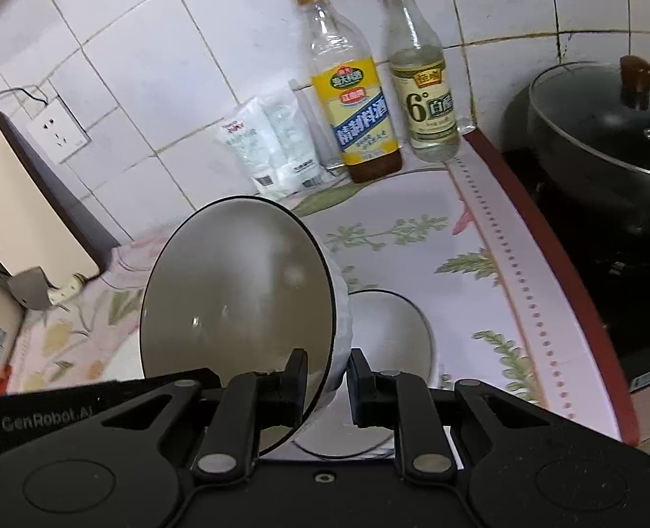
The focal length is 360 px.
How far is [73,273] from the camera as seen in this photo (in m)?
0.565

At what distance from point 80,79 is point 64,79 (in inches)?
1.11

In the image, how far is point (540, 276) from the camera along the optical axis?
0.983ft

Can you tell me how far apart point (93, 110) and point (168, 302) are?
42.4cm

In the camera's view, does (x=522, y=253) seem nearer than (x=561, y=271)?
No

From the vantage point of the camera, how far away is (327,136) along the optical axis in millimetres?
468

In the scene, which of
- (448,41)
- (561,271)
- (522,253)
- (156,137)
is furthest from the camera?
(156,137)

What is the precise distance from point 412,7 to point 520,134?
271 millimetres

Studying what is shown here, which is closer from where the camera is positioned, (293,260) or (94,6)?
(293,260)

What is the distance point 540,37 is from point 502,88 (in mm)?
102

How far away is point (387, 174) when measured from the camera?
463mm

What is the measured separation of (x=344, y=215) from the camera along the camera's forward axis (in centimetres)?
44.3

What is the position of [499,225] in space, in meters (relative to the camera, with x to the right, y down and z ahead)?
(0.186, -0.042, 0.353)

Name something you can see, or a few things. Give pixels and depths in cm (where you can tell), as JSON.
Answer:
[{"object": "floral mat", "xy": [476, 251], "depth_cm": 34.4}, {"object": "bag", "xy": [271, 143], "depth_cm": 44.8}, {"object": "pot", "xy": [623, 134]}]

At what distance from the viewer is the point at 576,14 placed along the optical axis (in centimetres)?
32.0

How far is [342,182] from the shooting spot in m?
0.488

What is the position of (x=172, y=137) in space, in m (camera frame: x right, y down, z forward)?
(-0.218, -0.183, 0.466)

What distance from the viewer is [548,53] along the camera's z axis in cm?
37.5
